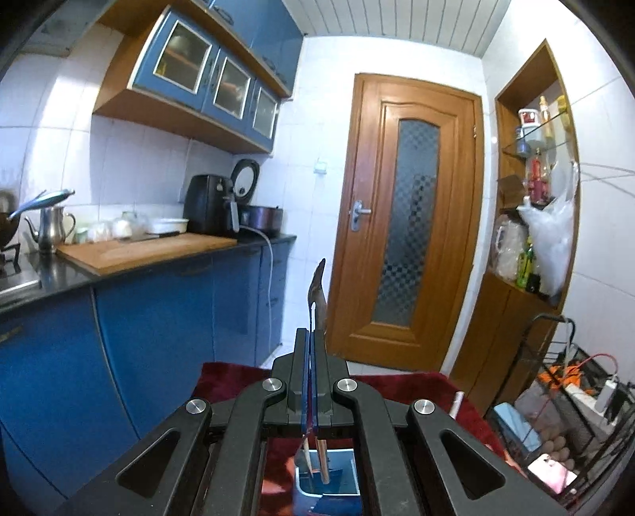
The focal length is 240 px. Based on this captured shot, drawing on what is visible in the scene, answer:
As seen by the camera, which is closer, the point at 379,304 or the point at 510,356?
the point at 510,356

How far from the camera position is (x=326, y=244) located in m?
1.50

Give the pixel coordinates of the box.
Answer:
[327,490]

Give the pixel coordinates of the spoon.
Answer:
(318, 293)

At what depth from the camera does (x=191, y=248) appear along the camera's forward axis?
0.68 meters

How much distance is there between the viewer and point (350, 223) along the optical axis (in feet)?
4.62

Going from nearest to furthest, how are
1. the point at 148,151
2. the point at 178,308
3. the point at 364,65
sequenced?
the point at 178,308 → the point at 148,151 → the point at 364,65

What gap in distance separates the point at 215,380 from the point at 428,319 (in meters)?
1.33

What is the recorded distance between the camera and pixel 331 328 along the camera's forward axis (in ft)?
5.12

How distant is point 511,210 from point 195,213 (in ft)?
5.07

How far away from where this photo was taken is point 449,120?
112.1 cm

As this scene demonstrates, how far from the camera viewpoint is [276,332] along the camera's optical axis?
1.59m

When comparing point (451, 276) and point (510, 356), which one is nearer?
point (510, 356)

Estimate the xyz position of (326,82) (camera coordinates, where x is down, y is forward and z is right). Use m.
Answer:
(-1.253, 1.274, 0.094)

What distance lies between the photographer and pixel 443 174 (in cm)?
121.2

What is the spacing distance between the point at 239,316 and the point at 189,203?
0.59m

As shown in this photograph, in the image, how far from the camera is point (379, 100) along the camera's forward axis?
1.21 meters

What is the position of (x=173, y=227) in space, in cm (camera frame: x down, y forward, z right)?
(-17.8, 86.5, -55.9)

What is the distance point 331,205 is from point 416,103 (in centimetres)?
87.7
